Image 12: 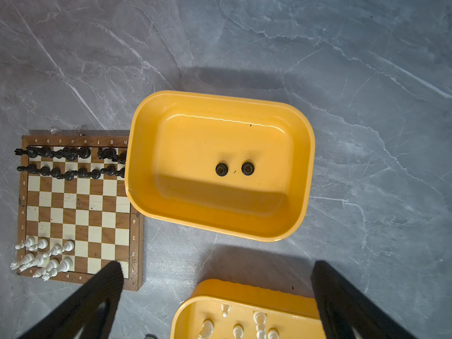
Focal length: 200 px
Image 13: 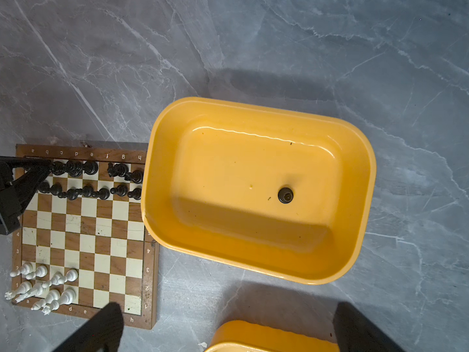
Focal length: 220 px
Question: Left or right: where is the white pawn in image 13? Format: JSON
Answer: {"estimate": "left"}

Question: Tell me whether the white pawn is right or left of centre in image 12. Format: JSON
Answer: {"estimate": "left"}

